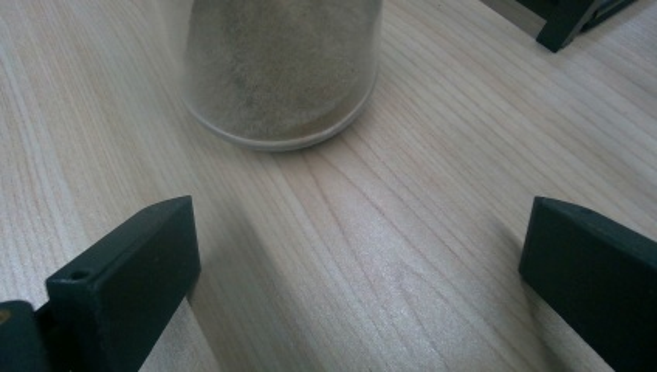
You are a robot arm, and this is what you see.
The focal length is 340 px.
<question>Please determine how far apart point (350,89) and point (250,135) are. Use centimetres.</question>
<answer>Approximately 3.6 centimetres</answer>
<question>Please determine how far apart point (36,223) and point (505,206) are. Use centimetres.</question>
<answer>Approximately 15.2 centimetres</answer>
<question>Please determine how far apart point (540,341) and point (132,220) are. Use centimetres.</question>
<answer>Approximately 10.7 centimetres</answer>
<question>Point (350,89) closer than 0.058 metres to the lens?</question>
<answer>Nope</answer>
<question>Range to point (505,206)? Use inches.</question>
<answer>Approximately 4.3 inches</answer>
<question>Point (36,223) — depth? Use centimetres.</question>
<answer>Approximately 10.7 centimetres</answer>
